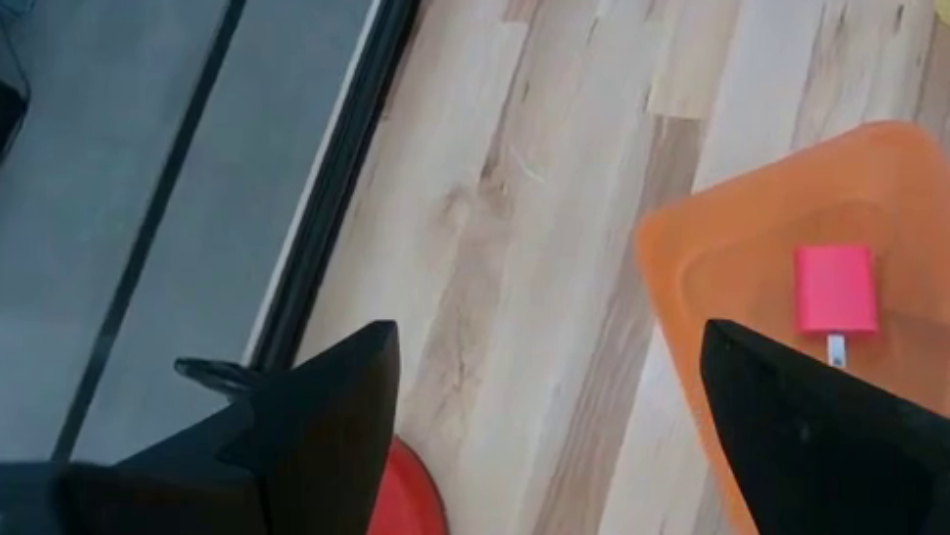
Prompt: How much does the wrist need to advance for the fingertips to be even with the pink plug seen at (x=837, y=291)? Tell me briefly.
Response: I'd say 15.9 centimeters.

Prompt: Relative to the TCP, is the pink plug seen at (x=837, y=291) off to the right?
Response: Yep

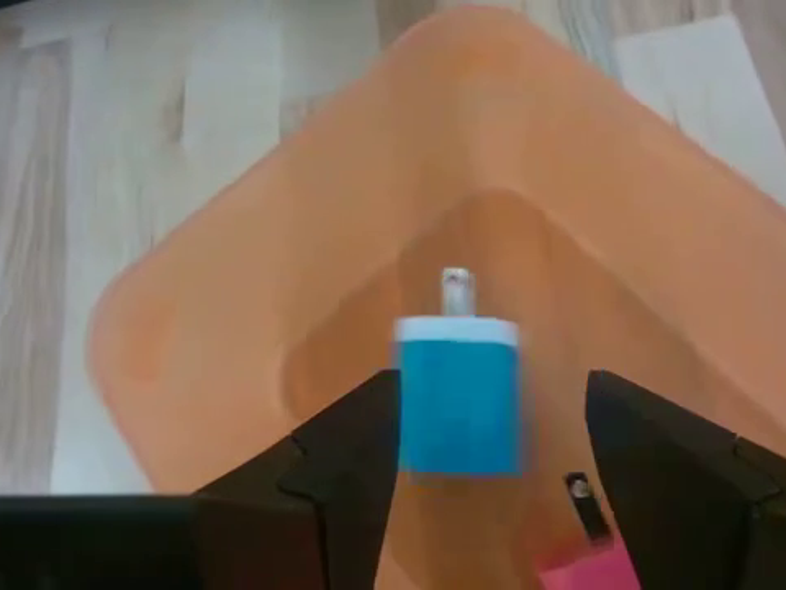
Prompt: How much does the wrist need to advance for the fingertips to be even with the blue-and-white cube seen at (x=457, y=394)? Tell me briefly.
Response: I'd say 2.3 centimeters.

